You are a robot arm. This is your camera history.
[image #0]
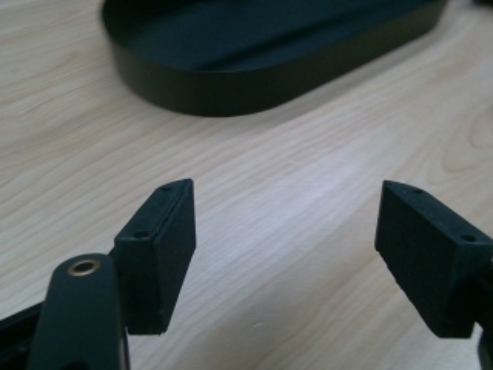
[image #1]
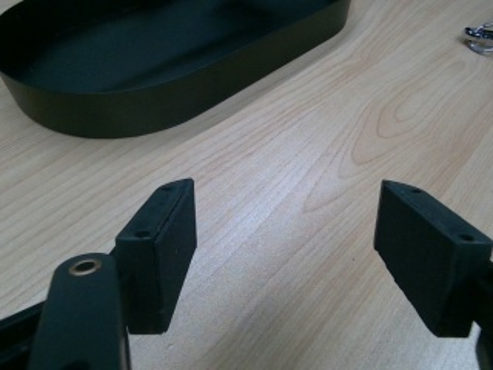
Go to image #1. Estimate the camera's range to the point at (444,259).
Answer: 6.9 centimetres
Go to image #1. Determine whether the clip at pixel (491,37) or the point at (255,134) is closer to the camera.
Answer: the point at (255,134)
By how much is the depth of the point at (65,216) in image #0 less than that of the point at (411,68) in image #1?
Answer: 9.1 centimetres
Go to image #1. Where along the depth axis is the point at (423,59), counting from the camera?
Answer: 25.7 centimetres
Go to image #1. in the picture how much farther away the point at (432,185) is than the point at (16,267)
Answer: 3.1 centimetres
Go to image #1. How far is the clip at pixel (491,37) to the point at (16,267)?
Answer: 37.0 centimetres
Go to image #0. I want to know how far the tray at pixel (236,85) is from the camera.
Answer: 18.3 centimetres
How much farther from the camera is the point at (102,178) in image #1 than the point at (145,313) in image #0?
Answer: 10.4 centimetres
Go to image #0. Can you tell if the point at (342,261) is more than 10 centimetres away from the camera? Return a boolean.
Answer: true
